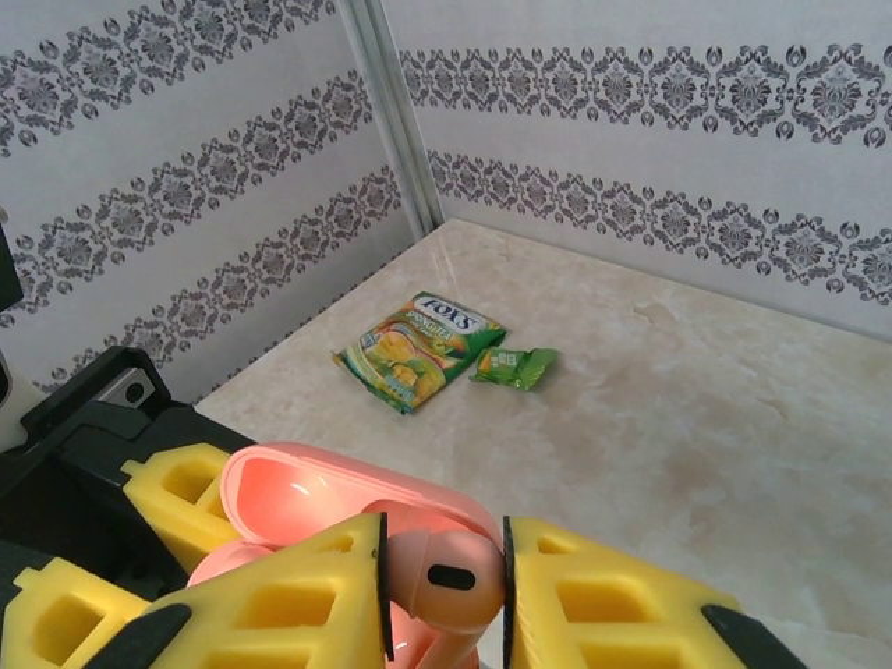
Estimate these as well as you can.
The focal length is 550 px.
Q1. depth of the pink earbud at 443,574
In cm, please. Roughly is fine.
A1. Around 8 centimeters.

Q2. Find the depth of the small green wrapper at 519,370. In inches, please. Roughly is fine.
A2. Roughly 21 inches.

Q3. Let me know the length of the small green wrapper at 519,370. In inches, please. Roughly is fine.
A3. Around 3 inches long.

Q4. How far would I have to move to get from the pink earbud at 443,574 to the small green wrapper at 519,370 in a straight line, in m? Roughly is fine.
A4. roughly 0.45 meters

